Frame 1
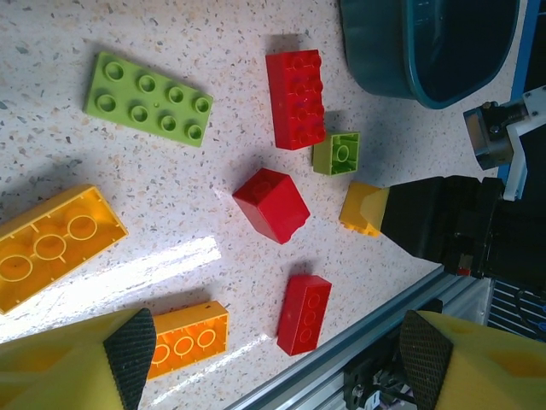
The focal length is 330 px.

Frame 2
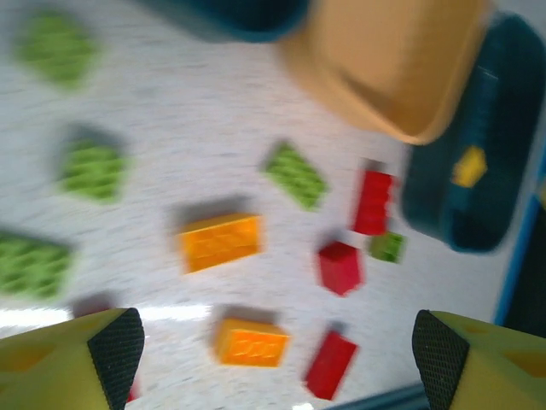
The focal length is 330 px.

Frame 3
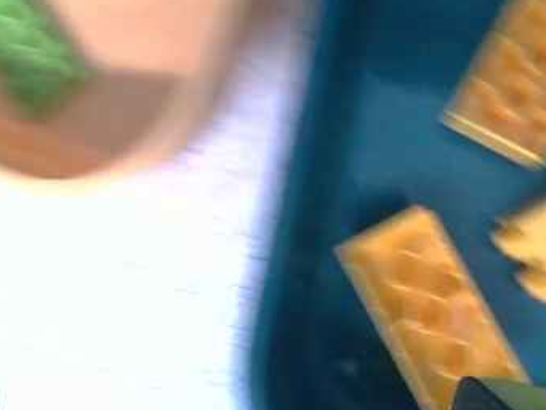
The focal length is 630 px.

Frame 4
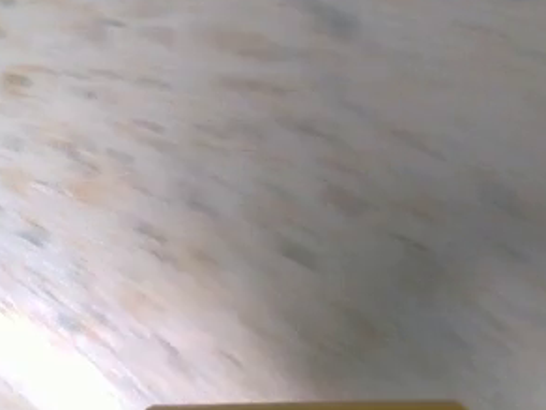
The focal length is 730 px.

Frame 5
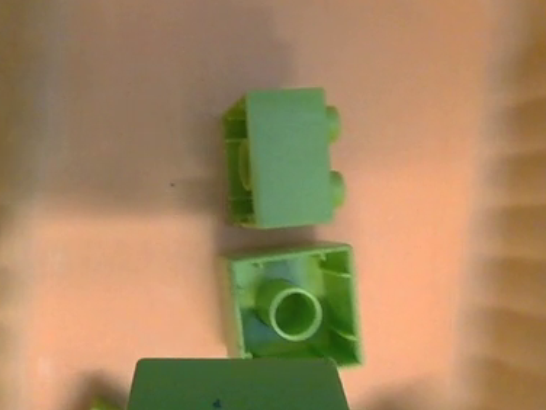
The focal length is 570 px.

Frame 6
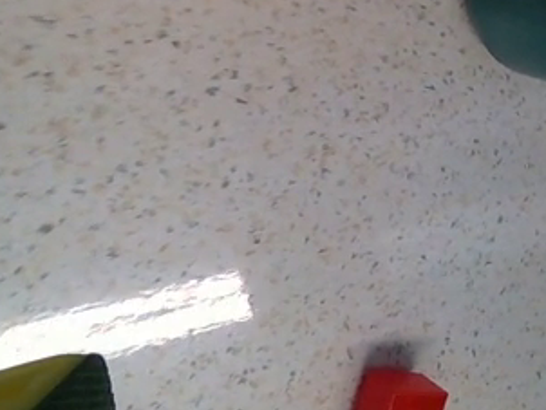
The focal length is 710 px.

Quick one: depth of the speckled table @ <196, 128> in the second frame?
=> about 24.1 cm
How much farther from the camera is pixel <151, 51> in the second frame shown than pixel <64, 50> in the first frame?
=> 5.8 cm
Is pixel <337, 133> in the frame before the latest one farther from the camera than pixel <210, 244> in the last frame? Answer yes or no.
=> no
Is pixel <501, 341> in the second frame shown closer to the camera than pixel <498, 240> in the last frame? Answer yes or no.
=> yes
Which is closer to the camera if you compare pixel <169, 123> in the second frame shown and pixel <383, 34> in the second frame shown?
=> pixel <169, 123> in the second frame shown
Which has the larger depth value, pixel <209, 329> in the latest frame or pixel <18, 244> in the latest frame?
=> pixel <209, 329> in the latest frame
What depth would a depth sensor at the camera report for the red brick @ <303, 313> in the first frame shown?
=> about 27.7 cm
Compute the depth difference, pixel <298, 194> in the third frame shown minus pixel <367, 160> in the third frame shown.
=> about -5.4 cm
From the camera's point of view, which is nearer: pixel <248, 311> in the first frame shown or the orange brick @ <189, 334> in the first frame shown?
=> the orange brick @ <189, 334> in the first frame shown
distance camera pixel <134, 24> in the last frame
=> about 22.7 cm
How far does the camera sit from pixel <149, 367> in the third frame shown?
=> about 24.9 cm
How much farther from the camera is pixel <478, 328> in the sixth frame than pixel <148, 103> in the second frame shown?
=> 12.2 cm
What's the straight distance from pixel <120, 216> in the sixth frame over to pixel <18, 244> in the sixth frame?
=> about 3.3 cm
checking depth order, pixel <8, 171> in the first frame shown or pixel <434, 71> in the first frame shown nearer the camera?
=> pixel <8, 171> in the first frame shown
